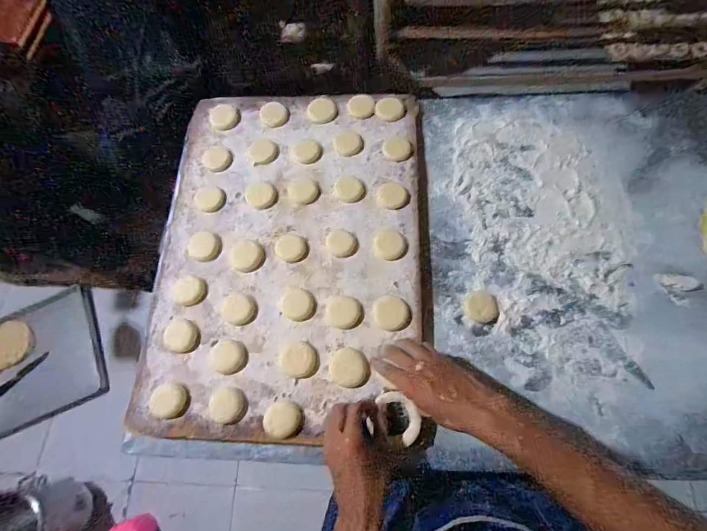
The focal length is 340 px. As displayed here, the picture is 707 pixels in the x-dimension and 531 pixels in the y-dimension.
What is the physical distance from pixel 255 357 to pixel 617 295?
55.3 centimetres

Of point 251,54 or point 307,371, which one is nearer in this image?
point 307,371

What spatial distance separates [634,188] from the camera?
0.591 metres

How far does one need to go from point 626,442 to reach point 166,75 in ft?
3.187

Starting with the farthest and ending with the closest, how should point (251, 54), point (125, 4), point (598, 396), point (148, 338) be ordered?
point (251, 54), point (125, 4), point (148, 338), point (598, 396)

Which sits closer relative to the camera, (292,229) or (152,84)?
(292,229)

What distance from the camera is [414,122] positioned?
0.631 m

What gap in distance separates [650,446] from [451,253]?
36.4 cm

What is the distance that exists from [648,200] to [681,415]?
33.5 centimetres

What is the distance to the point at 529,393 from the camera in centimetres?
48.5

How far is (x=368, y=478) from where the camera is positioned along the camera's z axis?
39.7cm

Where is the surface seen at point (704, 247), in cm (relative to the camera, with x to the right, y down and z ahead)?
(54.8, -2.8, 53.5)

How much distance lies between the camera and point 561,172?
59.6 centimetres

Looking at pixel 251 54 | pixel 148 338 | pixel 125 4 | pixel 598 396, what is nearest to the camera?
pixel 598 396

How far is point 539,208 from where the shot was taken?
0.577 metres

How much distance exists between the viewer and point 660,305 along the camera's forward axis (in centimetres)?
51.0

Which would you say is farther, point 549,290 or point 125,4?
point 125,4

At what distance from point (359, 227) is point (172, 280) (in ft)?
1.035

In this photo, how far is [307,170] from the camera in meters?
0.609

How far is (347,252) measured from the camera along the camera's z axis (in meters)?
0.553

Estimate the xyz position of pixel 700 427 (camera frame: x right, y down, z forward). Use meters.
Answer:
(0.460, 0.214, 0.454)

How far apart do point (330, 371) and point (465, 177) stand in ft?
1.320

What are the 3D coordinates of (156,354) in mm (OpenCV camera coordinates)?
(-297, 134, 518)
